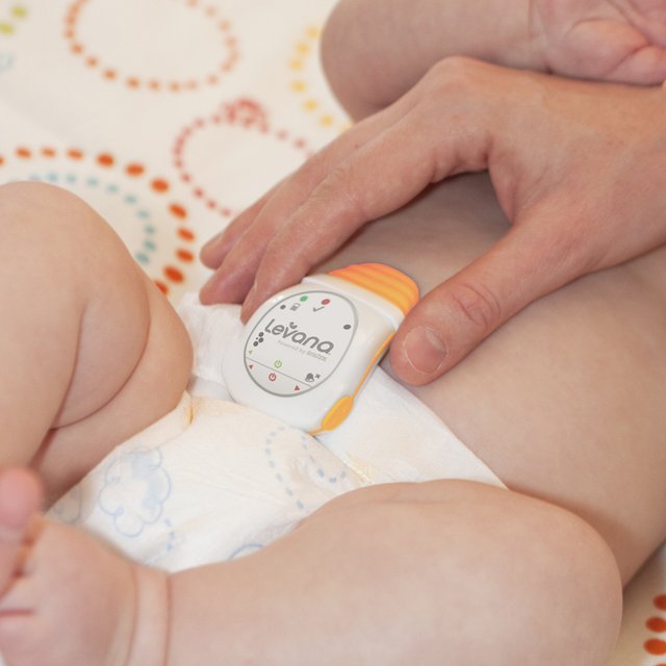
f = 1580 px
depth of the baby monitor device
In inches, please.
19.6 in
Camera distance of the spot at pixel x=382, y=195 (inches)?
20.8 in
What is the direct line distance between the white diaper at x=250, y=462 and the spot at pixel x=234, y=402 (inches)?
1.6 in
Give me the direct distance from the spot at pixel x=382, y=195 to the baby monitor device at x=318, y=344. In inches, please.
2.4 in
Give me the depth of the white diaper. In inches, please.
18.6 in
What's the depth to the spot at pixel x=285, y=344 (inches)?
19.8 in
